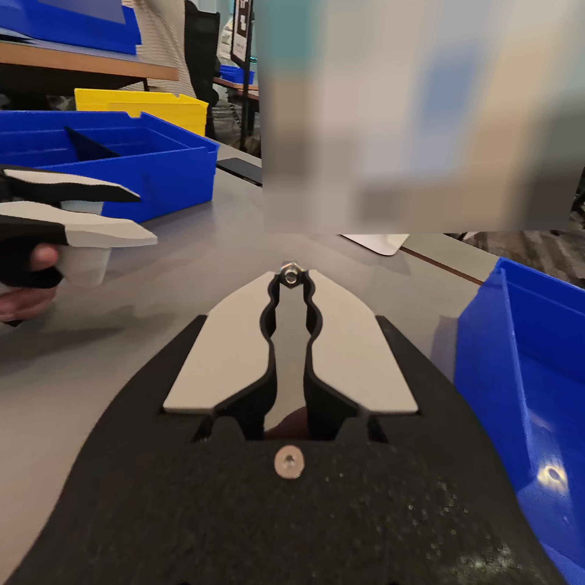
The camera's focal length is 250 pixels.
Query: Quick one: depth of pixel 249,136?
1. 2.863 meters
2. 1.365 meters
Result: 1.
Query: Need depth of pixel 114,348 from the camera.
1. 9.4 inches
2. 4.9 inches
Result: 1.
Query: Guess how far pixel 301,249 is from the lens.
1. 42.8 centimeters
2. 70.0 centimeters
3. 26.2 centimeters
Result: 1.
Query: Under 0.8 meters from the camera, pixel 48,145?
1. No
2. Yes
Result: 2.
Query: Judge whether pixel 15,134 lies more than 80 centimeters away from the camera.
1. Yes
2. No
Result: 2.
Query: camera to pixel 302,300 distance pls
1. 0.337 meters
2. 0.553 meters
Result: 1.
